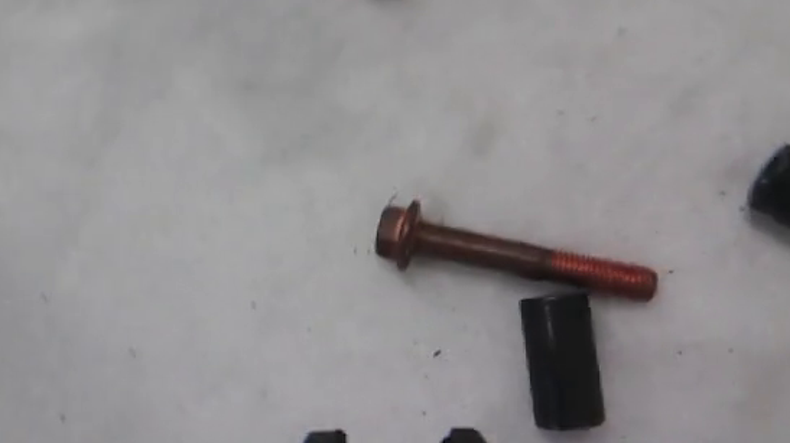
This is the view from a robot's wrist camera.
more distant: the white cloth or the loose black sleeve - The white cloth
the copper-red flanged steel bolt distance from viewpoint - 7 inches
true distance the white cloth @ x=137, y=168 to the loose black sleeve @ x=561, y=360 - 5 inches
